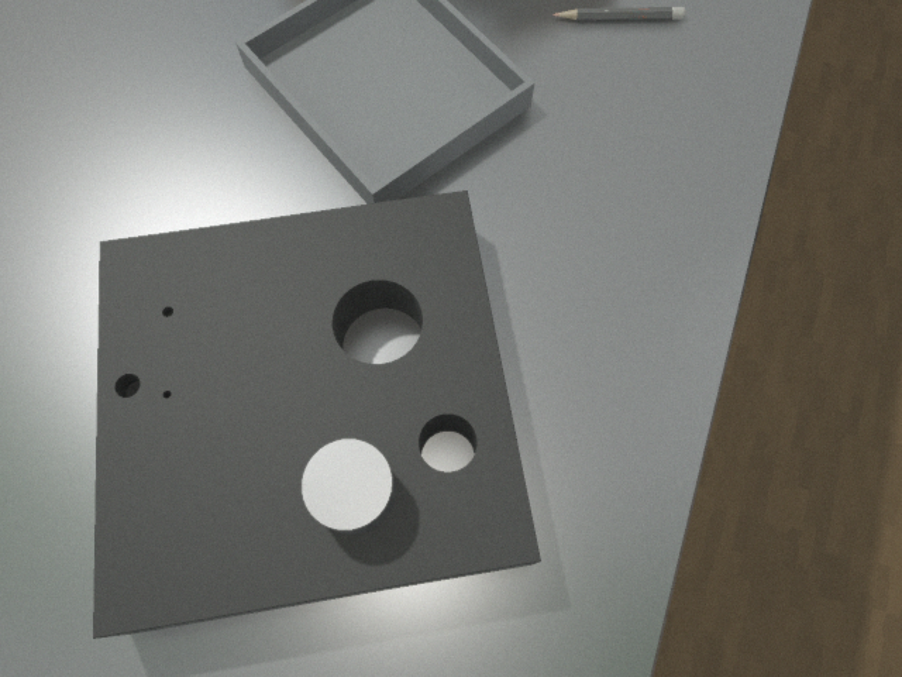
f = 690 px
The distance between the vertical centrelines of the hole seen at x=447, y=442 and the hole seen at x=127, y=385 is 167 millimeters.
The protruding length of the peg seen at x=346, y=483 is 26 millimeters.
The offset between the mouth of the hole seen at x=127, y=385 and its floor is 13 millimeters.
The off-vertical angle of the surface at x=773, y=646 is 90 degrees.
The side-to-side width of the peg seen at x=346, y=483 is 40 millimeters.
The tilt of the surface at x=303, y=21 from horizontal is 89 degrees.
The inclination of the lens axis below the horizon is 70 degrees.
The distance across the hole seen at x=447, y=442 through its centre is 29 millimeters.
